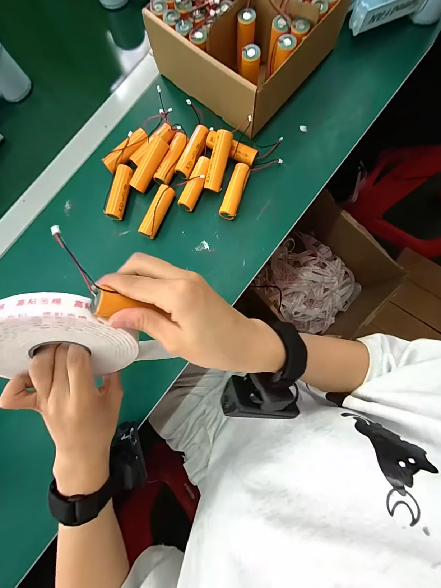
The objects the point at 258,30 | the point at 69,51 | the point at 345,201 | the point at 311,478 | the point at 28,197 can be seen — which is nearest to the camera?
the point at 311,478

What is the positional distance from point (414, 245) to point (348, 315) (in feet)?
1.206

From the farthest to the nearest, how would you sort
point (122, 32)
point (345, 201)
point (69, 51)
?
point (345, 201) > point (69, 51) > point (122, 32)

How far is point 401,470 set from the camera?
0.157 m

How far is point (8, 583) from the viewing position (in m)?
0.316

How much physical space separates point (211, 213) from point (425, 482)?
1.058 ft

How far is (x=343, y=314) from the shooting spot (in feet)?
2.775

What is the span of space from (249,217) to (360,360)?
0.219 m

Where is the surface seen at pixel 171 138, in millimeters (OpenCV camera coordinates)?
(-67, -211, 323)

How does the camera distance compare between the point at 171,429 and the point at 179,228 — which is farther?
the point at 171,429

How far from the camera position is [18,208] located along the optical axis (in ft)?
1.106

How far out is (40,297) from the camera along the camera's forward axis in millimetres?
164

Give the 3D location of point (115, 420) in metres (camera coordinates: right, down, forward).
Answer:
(-0.101, 0.122, 0.231)

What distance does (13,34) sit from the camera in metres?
0.432

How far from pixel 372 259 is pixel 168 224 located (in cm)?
70.2

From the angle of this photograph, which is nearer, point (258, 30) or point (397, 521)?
point (397, 521)

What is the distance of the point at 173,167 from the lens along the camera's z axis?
32.5 cm

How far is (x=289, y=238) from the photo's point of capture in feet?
2.972

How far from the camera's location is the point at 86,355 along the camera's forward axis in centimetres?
19.9

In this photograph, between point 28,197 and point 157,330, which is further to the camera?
point 28,197

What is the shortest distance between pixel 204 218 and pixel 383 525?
1.090 ft

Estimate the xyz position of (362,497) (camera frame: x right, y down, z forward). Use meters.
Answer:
(0.099, 0.141, 0.167)

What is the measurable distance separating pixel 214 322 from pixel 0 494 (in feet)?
1.361
